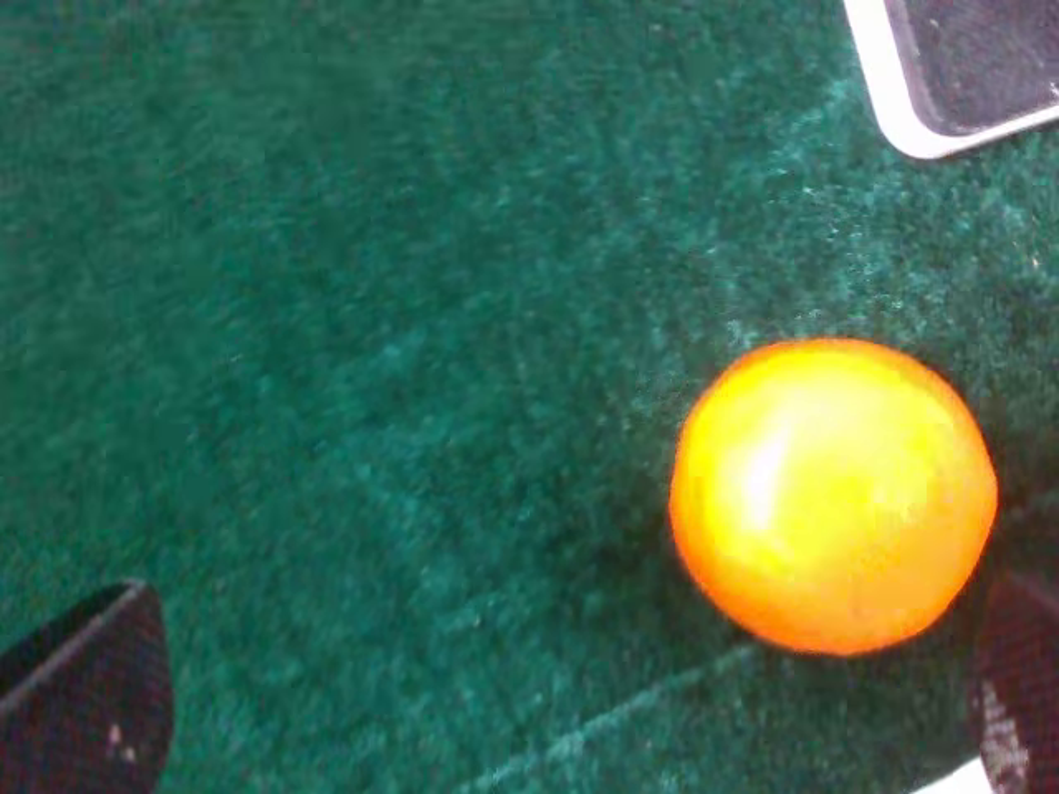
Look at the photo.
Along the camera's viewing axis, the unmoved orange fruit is 22.3 cm out.
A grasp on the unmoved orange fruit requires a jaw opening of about 7.4 cm.
